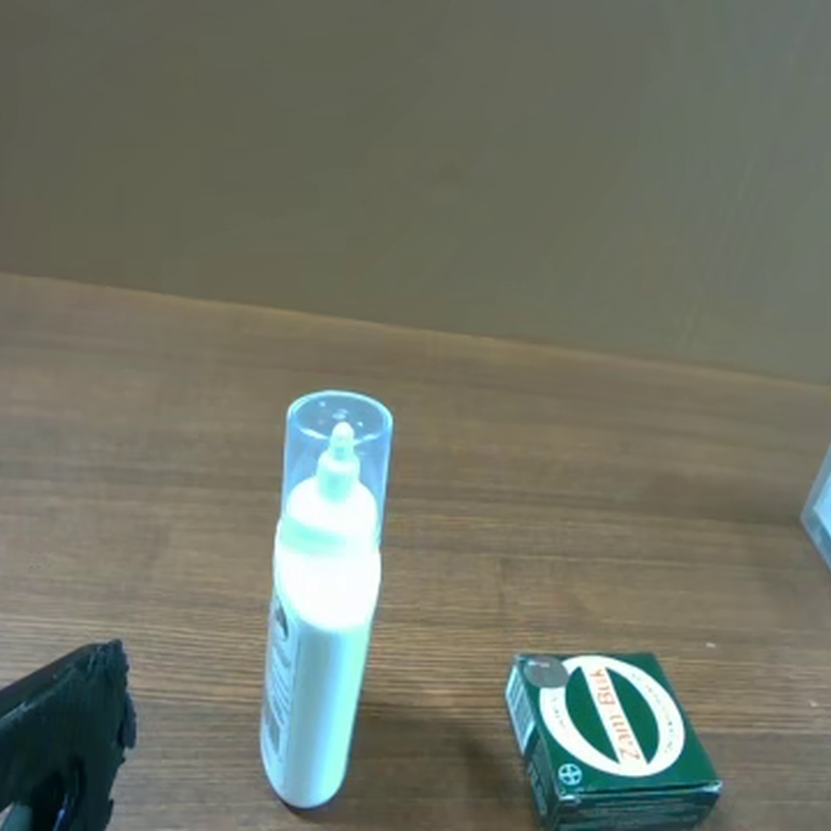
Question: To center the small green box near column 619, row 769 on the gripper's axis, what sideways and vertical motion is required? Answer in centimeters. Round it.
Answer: 4 cm right, then 15 cm down.

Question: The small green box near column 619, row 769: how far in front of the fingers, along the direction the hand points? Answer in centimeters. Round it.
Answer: About 11 cm.

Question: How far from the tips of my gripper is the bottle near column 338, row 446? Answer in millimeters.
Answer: About 109 mm.

